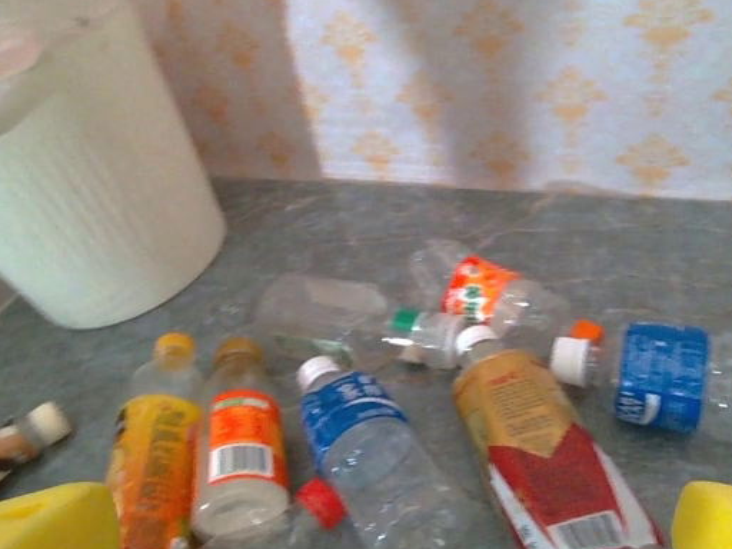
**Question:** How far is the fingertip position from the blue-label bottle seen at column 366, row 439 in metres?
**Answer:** 0.242m

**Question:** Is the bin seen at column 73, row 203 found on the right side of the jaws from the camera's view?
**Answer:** no

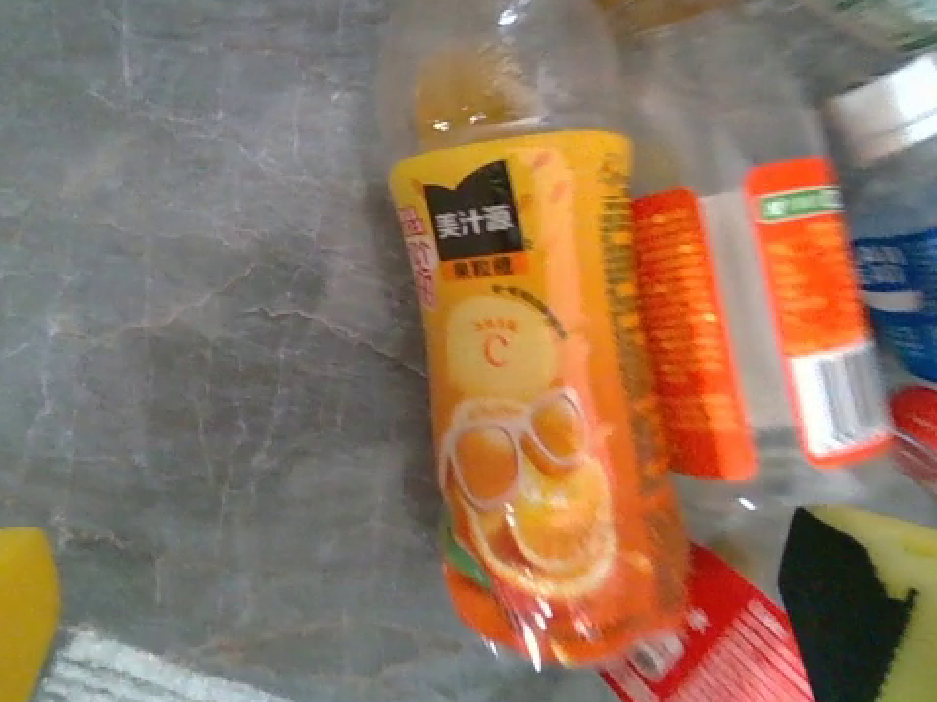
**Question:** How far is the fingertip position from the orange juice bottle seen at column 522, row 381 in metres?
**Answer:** 0.089m

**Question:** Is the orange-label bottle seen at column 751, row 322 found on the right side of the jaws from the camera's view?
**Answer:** yes

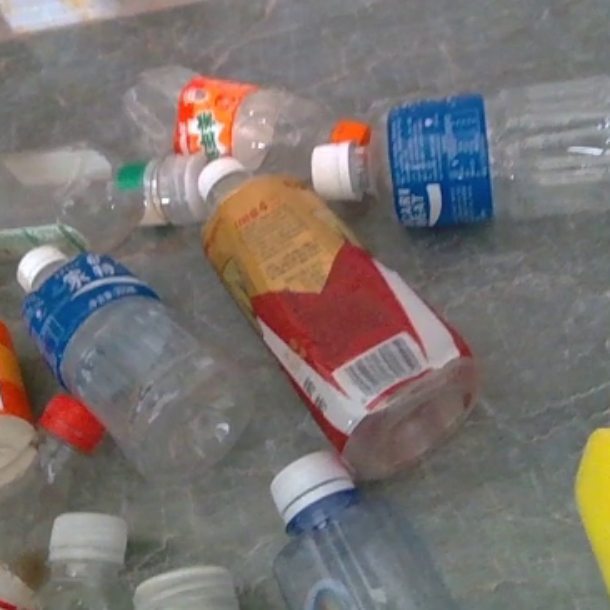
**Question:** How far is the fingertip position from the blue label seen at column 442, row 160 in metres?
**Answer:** 0.238m

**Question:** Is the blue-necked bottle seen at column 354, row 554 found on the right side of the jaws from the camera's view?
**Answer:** yes

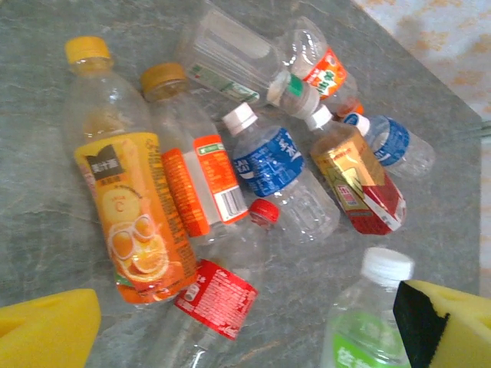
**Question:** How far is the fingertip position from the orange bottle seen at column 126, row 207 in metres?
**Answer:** 0.147m

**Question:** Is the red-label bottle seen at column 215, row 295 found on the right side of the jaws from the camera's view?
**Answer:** no

